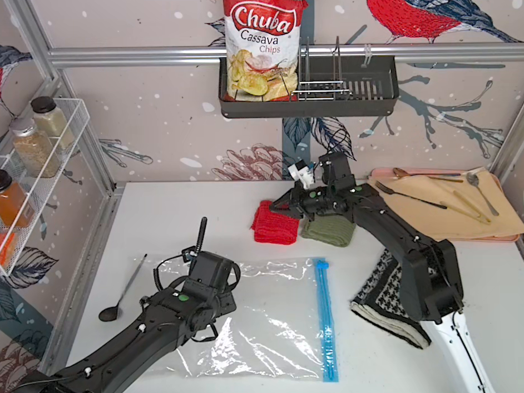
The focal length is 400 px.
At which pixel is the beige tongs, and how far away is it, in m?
(480, 214), 1.145 m
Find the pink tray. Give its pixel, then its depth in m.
(392, 172), 1.250 m
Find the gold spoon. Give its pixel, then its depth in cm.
(399, 172), 124.7 cm
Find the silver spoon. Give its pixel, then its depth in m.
(472, 178), 1.228 m
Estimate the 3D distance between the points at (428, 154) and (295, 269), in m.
0.575
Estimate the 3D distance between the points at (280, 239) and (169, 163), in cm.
43.9
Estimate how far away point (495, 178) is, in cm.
122.6
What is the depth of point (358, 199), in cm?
82.5
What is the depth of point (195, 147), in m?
1.209
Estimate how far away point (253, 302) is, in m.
0.979
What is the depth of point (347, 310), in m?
0.959
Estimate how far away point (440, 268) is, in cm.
72.3
